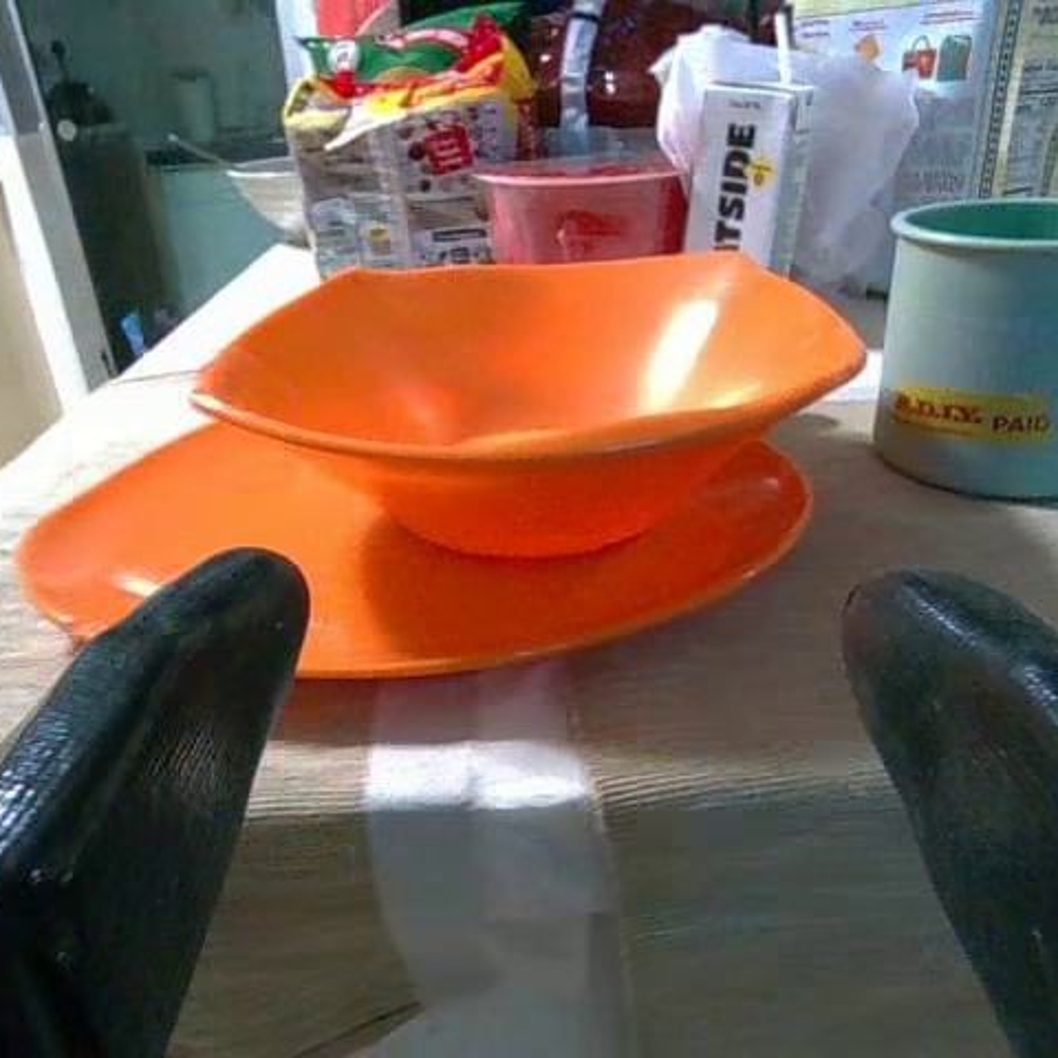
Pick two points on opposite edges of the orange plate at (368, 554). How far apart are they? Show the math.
Physical size ≈ 20.0 cm
Edge pixels: (23, 543), (765, 567)
Apparent size = sqrt((765 - 23)^2 + (567 - 543)^2) = 742 px
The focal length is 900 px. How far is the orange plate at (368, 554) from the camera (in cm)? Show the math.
Depth = focal length * physical size / apparent size = 900 * 20.0 / 742 = 24.3 cm
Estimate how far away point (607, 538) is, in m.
0.240
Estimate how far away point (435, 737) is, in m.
0.196
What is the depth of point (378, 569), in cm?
25.4
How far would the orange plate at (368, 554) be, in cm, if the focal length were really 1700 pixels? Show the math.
Depth = focal length * physical size / apparent size = 1700 * 20.0 / 742 = 45.8 cm
